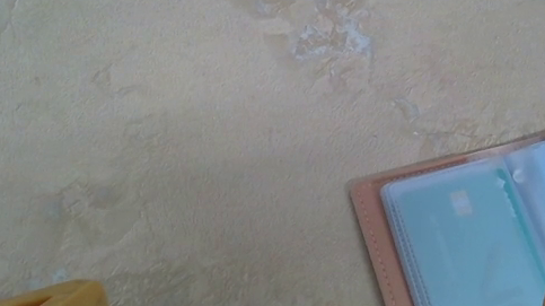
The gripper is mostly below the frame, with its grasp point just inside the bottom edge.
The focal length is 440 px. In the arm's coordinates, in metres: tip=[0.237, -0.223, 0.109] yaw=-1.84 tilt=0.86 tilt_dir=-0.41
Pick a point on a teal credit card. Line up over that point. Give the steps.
Teal credit card: at (476, 272)
Spot straight below the gripper: (285, 304)
Offset right in the picture ≈ 0.079 m
Offset up in the picture ≈ 0.014 m
Picture right, in the arm's axes = (cos(yaw), sin(yaw)) = (cos(-1.84), sin(-1.84)) = (-0.266, -0.964)
Picture up, in the arm's axes = (-sin(yaw), cos(yaw)) = (0.964, -0.266)
Move = offset right × picture right + offset up × picture up = 0.079 × (-0.266, -0.964) + 0.014 × (0.964, -0.266) = (-0.008, -0.080) m
Goal = tip + move = (0.237, -0.223) + (-0.008, -0.080) = (0.229, -0.303) m
Length of the move = √((-0.008)² + (-0.080)²) = 0.080 m
Lined up before the move (within 0.02 m)? 0.080 ≥ 0.02, so no
